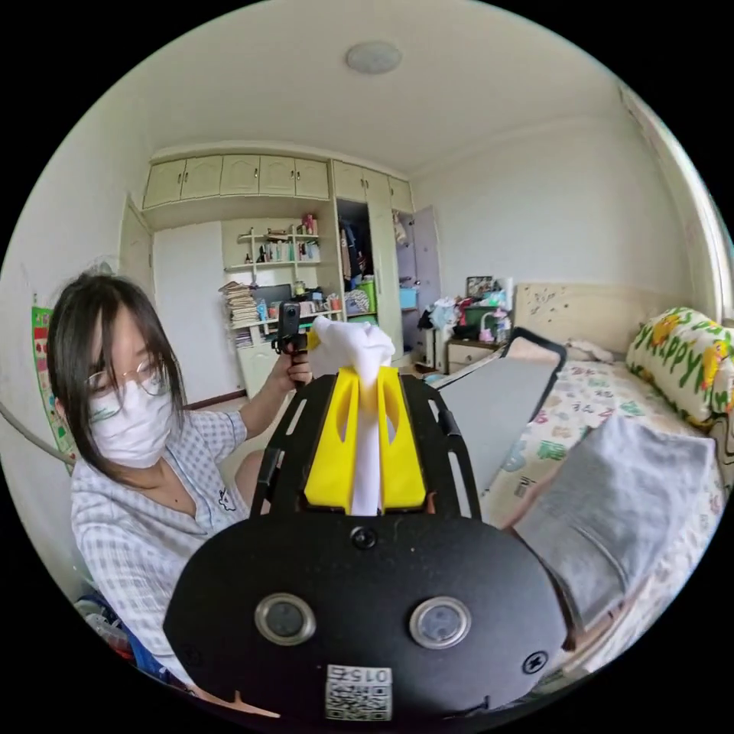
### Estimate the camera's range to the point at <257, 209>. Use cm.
Roughly 209.2 cm

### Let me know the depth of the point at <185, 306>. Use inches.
Roughly 82.2 in

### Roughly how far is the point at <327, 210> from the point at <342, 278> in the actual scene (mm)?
Roughly 988 mm

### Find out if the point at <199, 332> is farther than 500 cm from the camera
Nope

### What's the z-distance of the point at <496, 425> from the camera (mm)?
Roughly 724 mm

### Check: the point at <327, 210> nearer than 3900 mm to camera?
Yep

